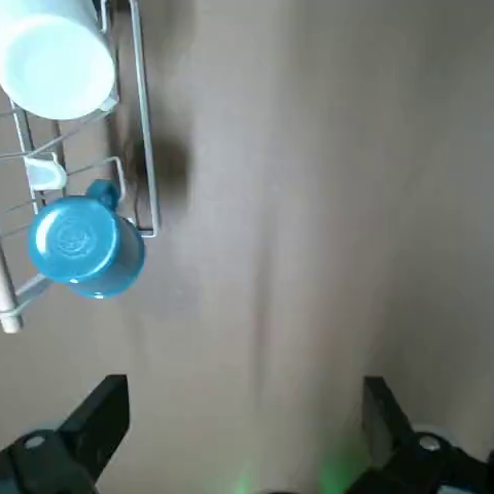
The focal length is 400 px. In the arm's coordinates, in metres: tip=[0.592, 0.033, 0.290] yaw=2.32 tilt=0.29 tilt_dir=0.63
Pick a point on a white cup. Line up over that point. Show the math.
White cup: at (48, 51)
Where the gripper would land: (274, 189)
Gap right in the image ~ -0.120 m
Gap up in the image ~ 0.124 m
Image right, in the arm's axes = (cos(yaw), sin(yaw)) = (cos(2.32), sin(2.32)) = (-0.681, 0.732)
Image up, in the arm's axes = (-sin(yaw), cos(yaw)) = (-0.732, -0.681)
Move = gap right * image right + gap up * image up = -0.120 * (-0.681, 0.732) + 0.124 * (-0.732, -0.681) = (-0.009, -0.172) m
Goal = tip + move = (0.592, 0.033) + (-0.009, -0.172) = (0.583, -0.139) m
Length of the move = sqrt((-0.009)**2 + (-0.172)**2) = 0.172 m
Lined up to begin with (within 0.02 m)? 0.172 >= 0.02, so no
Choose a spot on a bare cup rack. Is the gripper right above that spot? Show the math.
Bare cup rack: at (10, 298)
Where the gripper would land: (274, 189)
Gap right in the image ~ -0.185 m
Gap up in the image ~ -0.034 m
Image right, in the arm's axes = (cos(yaw), sin(yaw)) = (cos(2.32), sin(2.32)) = (-0.681, 0.732)
Image up, in the arm's axes = (-sin(yaw), cos(yaw)) = (-0.732, -0.681)
Move = gap right * image right + gap up * image up = -0.185 * (-0.681, 0.732) + (-0.034) * (-0.732, -0.681) = (0.151, -0.112) m
Goal = tip + move = (0.592, 0.033) + (0.151, -0.112) = (0.743, -0.079) m
Length of the move = sqrt(0.151**2 + (-0.112)**2) = 0.188 m
Lined up (within 0.02 m)? 0.188 >= 0.02, so no
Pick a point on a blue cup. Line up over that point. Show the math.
Blue cup: at (85, 247)
Where the gripper would land: (274, 189)
Gap right in the image ~ -0.129 m
Gap up in the image ~ -0.001 m
Image right, in the arm's axes = (cos(yaw), sin(yaw)) = (cos(2.32), sin(2.32)) = (-0.681, 0.732)
Image up, in the arm's axes = (-sin(yaw), cos(yaw)) = (-0.732, -0.681)
Move = gap right * image right + gap up * image up = -0.129 * (-0.681, 0.732) + (-0.001) * (-0.732, -0.681) = (0.089, -0.094) m
Goal = tip + move = (0.592, 0.033) + (0.089, -0.094) = (0.681, -0.061) m
Length of the move = sqrt(0.089**2 + (-0.094)**2) = 0.129 m
Lined up to begin with (within 0.02 m)? 0.129 >= 0.02, so no
